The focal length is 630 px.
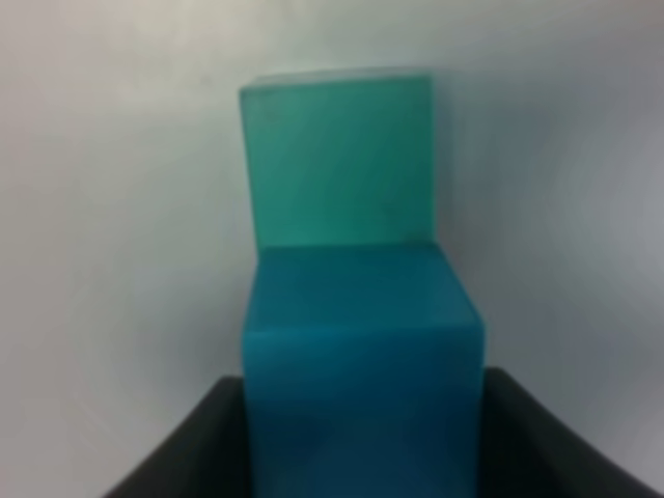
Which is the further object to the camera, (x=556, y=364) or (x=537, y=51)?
(x=556, y=364)

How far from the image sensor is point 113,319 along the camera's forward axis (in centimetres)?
17.3

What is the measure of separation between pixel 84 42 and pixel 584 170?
0.439ft

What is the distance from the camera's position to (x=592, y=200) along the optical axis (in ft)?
0.58

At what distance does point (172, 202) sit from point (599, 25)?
0.387 feet

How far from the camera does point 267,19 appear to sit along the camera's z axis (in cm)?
15.6

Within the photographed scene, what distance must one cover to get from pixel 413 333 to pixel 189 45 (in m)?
0.09

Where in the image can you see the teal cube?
[336,157]

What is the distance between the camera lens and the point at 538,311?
188mm

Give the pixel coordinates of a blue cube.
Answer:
[364, 364]

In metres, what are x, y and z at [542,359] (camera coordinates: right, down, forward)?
(0.063, 0.033, 0.193)

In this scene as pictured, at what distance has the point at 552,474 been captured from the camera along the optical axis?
0.11 m

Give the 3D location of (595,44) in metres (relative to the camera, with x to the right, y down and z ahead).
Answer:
(0.067, -0.053, 0.164)

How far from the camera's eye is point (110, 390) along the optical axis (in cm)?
18.0

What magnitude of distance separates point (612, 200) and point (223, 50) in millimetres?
112

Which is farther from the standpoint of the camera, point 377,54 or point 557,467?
point 377,54

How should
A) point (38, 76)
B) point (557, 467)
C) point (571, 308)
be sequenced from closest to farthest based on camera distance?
point (557, 467) → point (38, 76) → point (571, 308)

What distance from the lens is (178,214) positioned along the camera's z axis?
16.5 centimetres

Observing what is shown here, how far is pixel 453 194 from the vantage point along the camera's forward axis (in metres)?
0.17
